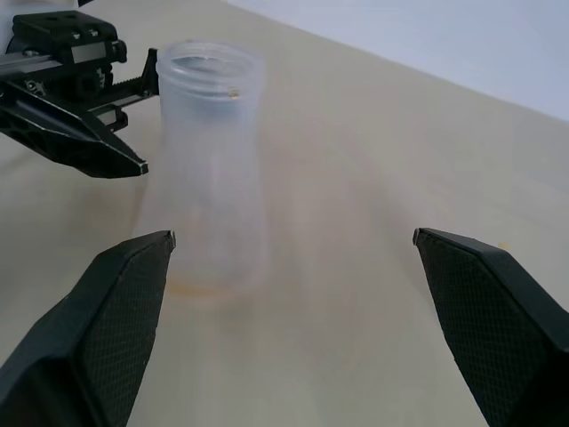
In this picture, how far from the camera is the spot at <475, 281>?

7.3cm

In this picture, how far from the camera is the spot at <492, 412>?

6.8cm

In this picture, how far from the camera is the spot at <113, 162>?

14.8cm

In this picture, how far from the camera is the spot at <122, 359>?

6.7cm

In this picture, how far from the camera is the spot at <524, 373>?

6.0cm

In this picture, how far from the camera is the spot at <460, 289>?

7.8cm

